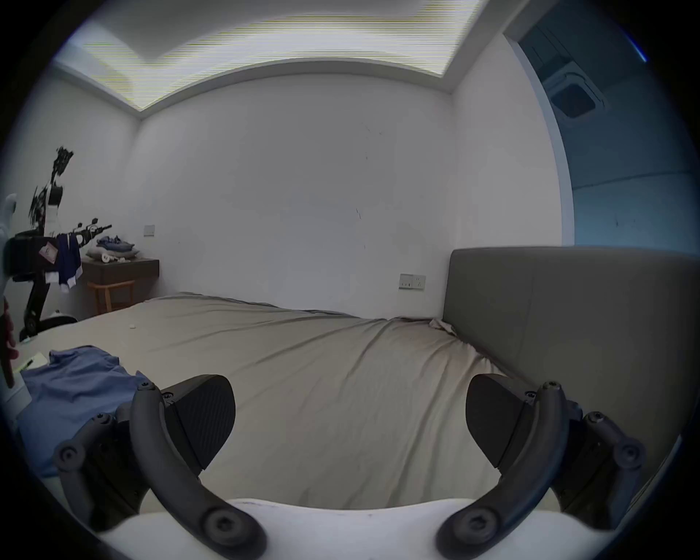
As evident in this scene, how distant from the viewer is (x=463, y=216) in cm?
120.3

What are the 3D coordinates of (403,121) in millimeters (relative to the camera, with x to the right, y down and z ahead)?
(375, -1124, 1154)

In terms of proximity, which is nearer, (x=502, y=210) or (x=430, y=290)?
(x=502, y=210)

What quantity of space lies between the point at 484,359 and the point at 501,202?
0.781 meters

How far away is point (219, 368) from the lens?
52.5 cm

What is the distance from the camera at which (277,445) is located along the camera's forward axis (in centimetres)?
31.0

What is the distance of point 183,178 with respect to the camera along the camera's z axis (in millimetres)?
1173

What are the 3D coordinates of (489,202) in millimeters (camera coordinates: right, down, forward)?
(782, -434, 938)

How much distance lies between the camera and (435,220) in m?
1.252

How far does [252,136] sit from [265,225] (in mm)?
702

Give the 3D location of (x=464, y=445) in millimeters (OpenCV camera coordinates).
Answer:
(254, 366, 318)

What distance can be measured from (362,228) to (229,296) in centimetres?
103.2

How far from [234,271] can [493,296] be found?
1.519 metres

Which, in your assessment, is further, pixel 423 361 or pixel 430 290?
pixel 430 290

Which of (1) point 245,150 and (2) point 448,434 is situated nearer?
(2) point 448,434

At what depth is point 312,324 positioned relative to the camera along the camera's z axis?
1.060 metres

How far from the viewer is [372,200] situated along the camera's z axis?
1237 millimetres

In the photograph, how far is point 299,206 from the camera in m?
1.238

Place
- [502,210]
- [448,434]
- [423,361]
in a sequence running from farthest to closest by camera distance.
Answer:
[502,210] → [423,361] → [448,434]

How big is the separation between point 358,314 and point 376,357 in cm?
58.3

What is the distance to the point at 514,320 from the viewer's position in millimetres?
624

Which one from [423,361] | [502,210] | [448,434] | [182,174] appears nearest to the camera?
[448,434]

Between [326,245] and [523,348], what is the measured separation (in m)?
1.157
